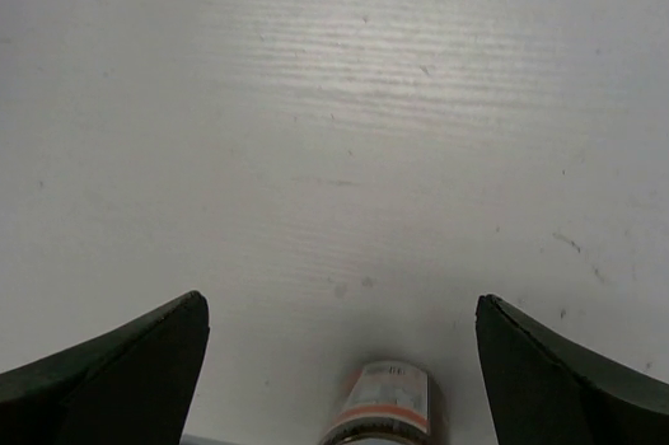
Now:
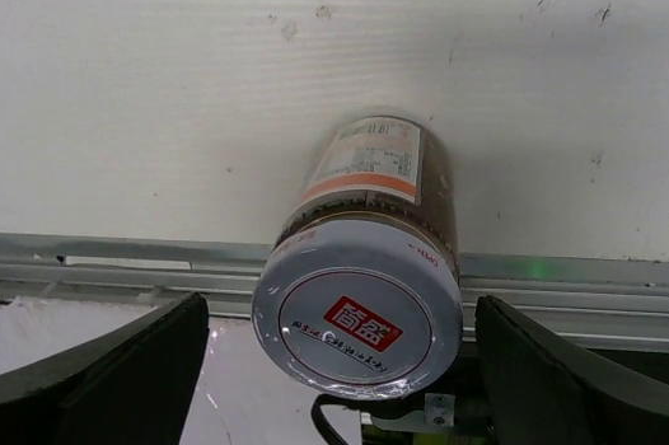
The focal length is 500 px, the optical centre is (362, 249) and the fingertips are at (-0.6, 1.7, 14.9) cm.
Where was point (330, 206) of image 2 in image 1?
[365, 427]
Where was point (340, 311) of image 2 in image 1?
out of view
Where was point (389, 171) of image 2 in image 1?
[408, 405]
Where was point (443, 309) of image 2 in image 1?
out of view
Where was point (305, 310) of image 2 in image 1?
out of view
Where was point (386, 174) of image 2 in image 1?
[405, 408]
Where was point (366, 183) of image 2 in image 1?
[392, 413]
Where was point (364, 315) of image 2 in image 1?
out of view
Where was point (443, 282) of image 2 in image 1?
out of view
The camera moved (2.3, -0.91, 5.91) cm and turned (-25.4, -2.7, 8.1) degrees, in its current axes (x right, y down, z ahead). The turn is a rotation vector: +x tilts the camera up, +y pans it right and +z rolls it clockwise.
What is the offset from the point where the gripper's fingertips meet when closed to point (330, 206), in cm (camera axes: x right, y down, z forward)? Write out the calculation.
Same point in image 1: (365, 427)
Lens distortion: small
Without the rotation = (365, 427) rotated by (25.4, 2.7, -8.1) degrees = (397, 195)
Parallax in x = 397 - 330 = 67 px
Pixels from centre = 397 - 362 = 35 px
Depth = (focal length · move right - pixels from centre · move ahead) / parallax = (500 · 2.3 - 35 · 5.91) / 67 = (1150 - 206.85) / 67 = 943.15 / 67 = 14.1 cm
Right of the camera = (x - centre x) · depth / focal length = (330 - 362) · 14.1 / 500 = -0.9 cm
Down from the camera = (y - centre y) · depth / focal length = (206 - 249) · 14.1 / 500 = -1.2 cm
From the fingertips = (right, down, depth) - fingertips = (-0.9, -1.2, 14.1) - (-0.6, 1.7, 14.9) = (-0.3, -2.9, -0.8) cm
If I closed now, would that point be between the fingertips? no
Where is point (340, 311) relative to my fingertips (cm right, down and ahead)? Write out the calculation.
Same point in image 1: out of view, so can't triangulate
Estimated depth ≈ 13.7 cm
Right of the camera = (x - centre x) · depth / focal length = (340 - 362) · 13.7 / 500 = -0.6 cm
Down from the camera = (y - centre y) · depth / focal length = (311 - 249) · 13.7 / 500 = 1.7 cm
From the fingertips = (right, down, depth) - fingertips = (-0.6, 1.7, 13.7) - (-0.6, 1.7, 14.9) = (0.0, 0.0, -1.2) cm
If I closed now, would that point be between the fingertips? yes
